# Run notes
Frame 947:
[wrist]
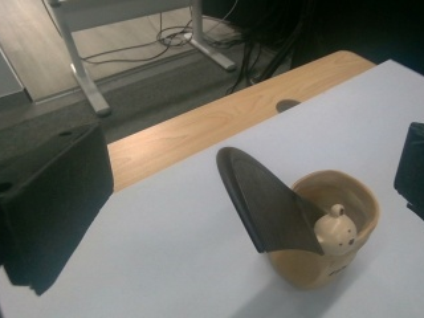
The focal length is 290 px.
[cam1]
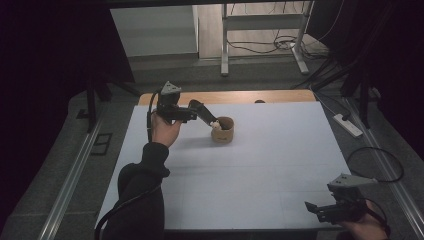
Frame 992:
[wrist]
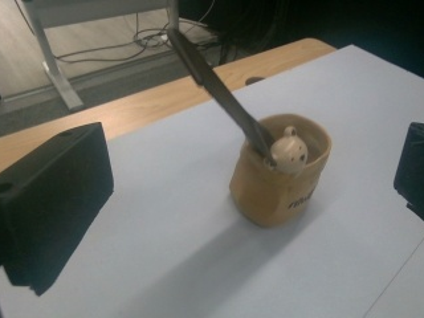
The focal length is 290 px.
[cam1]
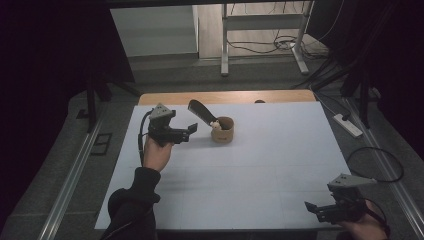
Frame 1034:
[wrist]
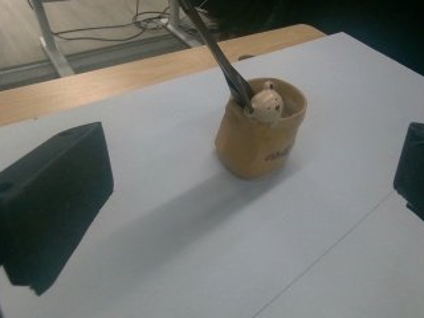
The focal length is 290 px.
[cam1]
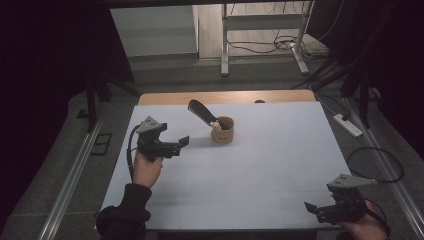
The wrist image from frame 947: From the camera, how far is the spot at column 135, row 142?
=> Around 408 millimeters
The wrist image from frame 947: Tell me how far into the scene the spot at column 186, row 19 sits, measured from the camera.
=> Around 2144 millimeters
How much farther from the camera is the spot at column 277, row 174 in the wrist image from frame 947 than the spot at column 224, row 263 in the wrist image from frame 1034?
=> 102 millimeters
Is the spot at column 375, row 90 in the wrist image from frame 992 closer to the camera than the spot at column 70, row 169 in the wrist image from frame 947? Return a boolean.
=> False
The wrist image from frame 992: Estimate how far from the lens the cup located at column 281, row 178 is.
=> Around 219 millimeters
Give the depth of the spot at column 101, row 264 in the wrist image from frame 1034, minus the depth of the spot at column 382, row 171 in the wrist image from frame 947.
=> -111 millimeters
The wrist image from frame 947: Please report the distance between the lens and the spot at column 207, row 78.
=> Around 1632 millimeters
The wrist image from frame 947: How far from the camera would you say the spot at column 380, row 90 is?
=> Around 458 millimeters
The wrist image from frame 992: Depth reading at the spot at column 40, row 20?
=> Around 1355 millimeters
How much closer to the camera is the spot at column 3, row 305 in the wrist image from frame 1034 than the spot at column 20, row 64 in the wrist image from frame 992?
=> 1431 millimeters
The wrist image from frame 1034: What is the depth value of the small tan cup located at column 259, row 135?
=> Around 257 millimeters
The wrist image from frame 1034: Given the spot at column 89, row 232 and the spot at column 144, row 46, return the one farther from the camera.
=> The spot at column 144, row 46
